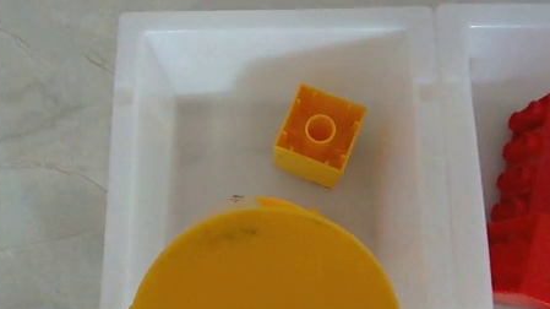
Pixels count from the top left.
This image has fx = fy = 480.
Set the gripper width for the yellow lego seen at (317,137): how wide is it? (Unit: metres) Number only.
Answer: 0.031
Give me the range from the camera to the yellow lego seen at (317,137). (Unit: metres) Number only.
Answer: 0.217
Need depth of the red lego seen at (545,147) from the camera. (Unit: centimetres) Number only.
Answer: 21.3
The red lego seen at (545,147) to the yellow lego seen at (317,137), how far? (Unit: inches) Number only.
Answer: 4.0
